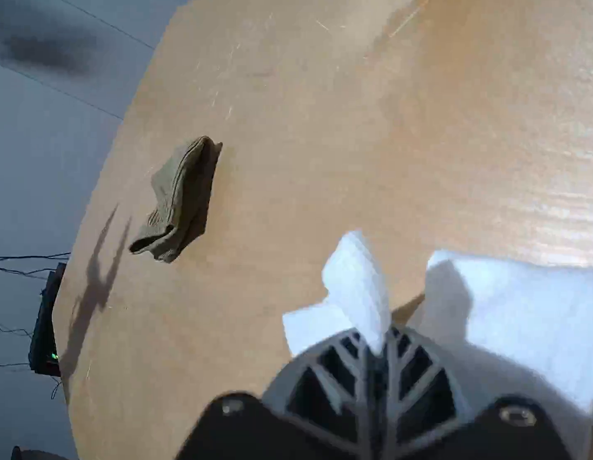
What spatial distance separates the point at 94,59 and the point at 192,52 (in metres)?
1.865

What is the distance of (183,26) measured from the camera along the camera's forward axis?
0.624 m

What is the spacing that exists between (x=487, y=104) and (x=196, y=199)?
9.97 inches

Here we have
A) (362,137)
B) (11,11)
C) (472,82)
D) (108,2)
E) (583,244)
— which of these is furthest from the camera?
(108,2)

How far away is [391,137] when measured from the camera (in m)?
0.195

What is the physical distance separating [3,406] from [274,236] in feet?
8.756

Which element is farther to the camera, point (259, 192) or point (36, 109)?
point (36, 109)

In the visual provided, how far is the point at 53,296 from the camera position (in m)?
1.797

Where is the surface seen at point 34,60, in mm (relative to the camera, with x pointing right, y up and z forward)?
(-1276, 794, 1897)

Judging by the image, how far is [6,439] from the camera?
2.175 metres

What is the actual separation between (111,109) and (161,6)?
0.613 meters

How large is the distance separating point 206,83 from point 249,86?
0.109m

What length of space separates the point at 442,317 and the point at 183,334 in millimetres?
225

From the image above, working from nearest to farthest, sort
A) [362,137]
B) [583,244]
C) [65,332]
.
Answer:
[583,244]
[362,137]
[65,332]

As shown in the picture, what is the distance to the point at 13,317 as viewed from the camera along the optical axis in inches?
82.77

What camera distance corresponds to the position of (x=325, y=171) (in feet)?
0.754

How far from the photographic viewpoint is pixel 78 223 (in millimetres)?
2190

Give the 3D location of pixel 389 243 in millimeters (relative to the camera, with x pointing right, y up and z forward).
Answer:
(40, -7, 176)

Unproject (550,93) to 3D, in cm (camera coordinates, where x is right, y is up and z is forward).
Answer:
(9.4, 5.2, 13.3)

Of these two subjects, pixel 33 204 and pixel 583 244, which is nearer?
pixel 583 244

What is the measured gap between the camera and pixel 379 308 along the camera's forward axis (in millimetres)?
116

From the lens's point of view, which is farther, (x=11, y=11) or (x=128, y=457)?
(x=11, y=11)

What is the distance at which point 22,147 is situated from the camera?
1.965 m
